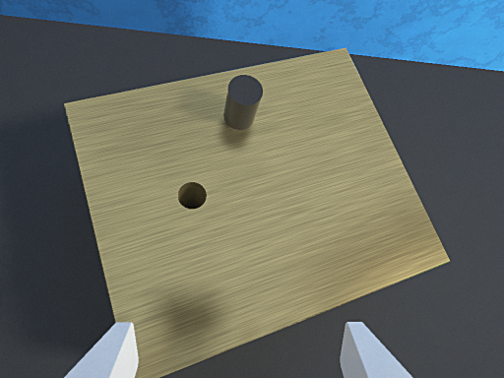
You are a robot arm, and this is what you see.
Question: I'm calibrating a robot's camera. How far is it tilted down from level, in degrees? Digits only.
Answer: 69

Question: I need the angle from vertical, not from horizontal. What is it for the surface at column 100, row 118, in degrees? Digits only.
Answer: 90

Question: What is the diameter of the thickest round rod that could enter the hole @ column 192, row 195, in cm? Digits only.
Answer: 1.4

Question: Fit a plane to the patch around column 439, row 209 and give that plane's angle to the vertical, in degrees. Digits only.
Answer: 90

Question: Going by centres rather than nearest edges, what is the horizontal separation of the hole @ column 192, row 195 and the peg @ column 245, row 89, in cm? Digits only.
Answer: 5.4

